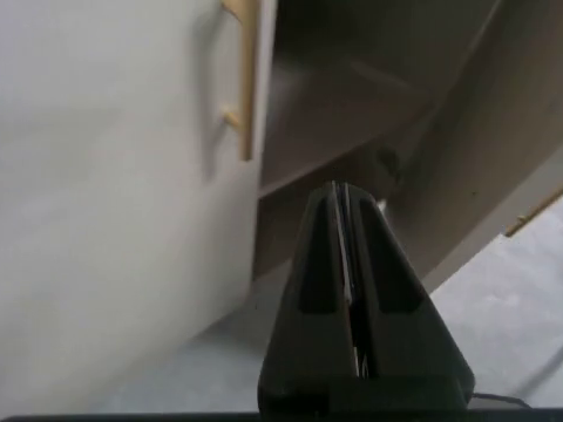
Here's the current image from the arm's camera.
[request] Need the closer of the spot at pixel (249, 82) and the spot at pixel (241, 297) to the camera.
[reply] the spot at pixel (249, 82)
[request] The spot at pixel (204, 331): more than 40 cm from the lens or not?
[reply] yep
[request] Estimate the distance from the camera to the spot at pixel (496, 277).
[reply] around 91.4 cm
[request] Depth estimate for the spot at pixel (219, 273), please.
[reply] around 56.5 cm
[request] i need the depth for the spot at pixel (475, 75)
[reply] around 55.6 cm
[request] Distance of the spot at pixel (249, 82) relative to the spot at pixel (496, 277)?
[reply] around 89.4 cm
